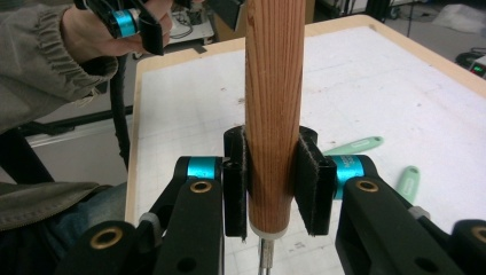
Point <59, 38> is 16 cm above the tabletop.
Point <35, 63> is 14 cm above the tabletop.
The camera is 25 cm above the tabletop.
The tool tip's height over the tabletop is 16 cm.
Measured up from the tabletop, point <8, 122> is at 8 cm.
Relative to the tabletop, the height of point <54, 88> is 11 cm.
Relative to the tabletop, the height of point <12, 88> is 11 cm.
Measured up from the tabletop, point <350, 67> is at 0 cm.
